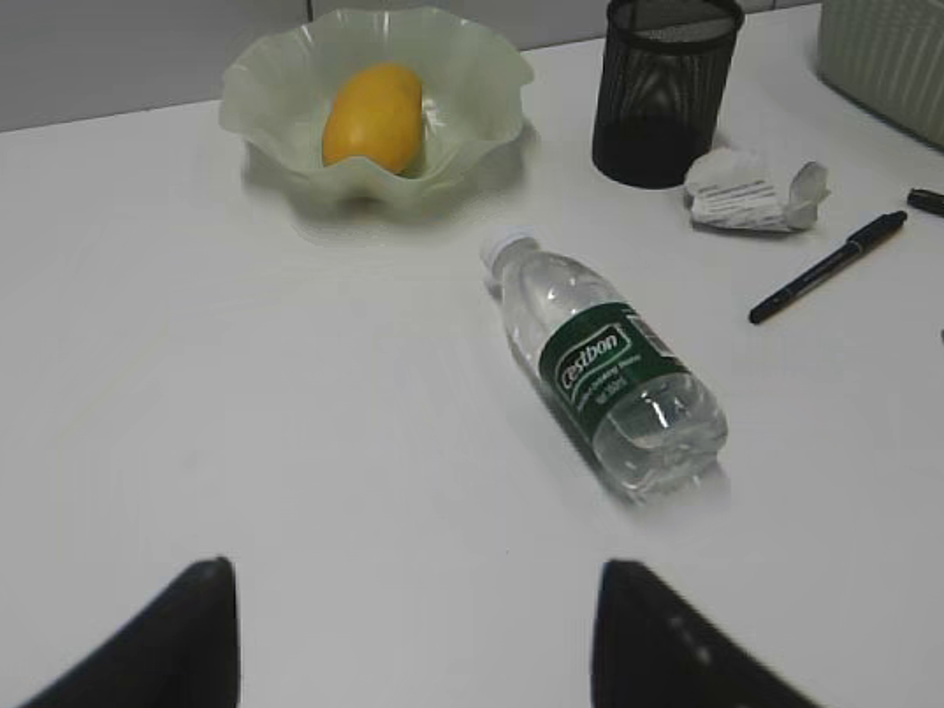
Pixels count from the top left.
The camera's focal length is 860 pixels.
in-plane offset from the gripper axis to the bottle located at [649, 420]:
right 112 mm, down 81 mm
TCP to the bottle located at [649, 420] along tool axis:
263 mm
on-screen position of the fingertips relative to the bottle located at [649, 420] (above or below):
below
